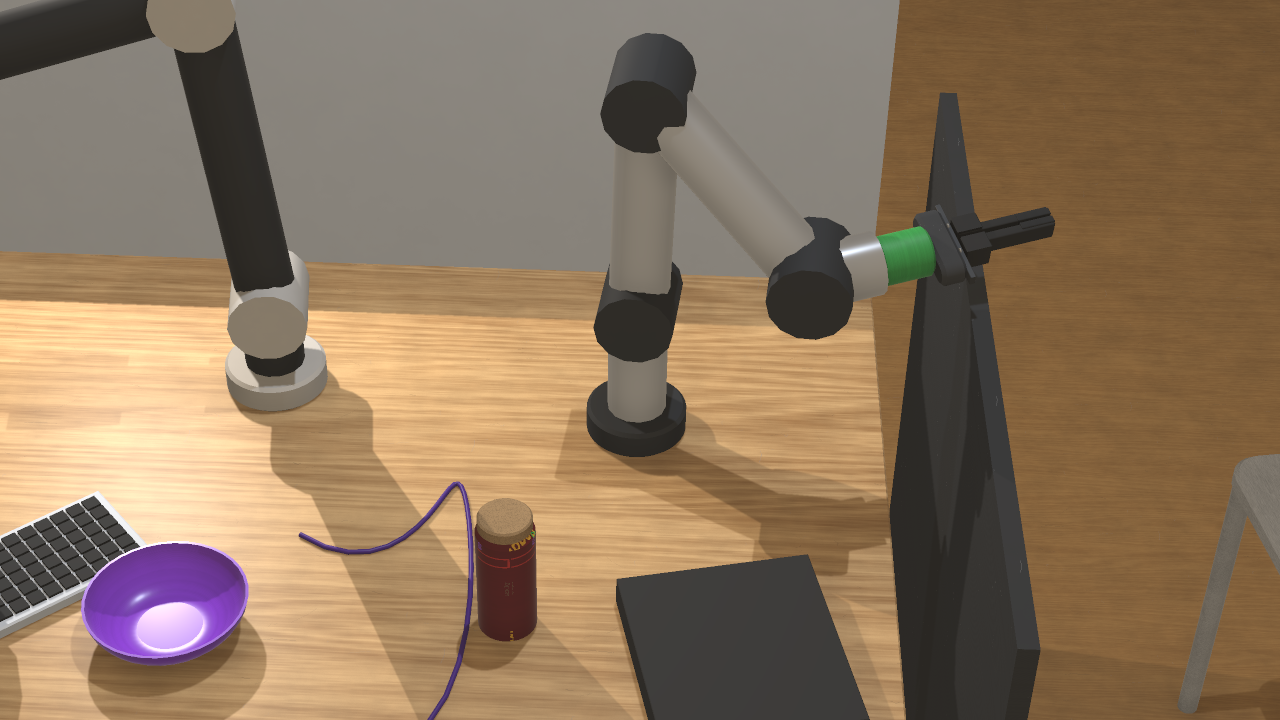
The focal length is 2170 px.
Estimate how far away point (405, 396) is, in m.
2.55
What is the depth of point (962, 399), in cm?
228.6
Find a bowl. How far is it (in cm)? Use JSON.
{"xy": [165, 602], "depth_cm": 227.5}
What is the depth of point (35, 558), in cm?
230.5
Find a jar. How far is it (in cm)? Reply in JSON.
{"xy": [506, 569], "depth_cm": 217.3}
